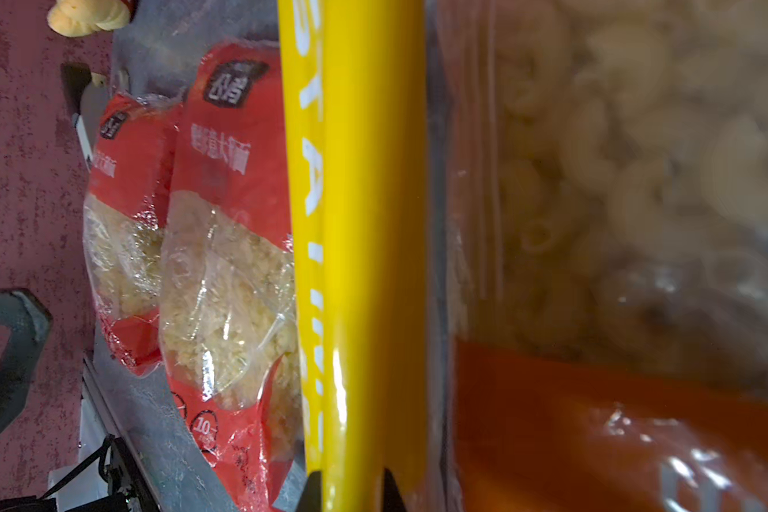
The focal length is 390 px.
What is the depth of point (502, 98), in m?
0.10
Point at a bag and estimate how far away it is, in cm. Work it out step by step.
Location: (228, 279)
Edges: (212, 50), (239, 508)
Size in the image = √((239 - 212)² + (508 - 50)²) = 459 px
Actual size ≈ 23.6 cm
Depth = focal length × actual size / size in the image = 390 × 23.6 / 459 = 20.1 cm
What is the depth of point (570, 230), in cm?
9.3
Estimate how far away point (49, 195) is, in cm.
54.1
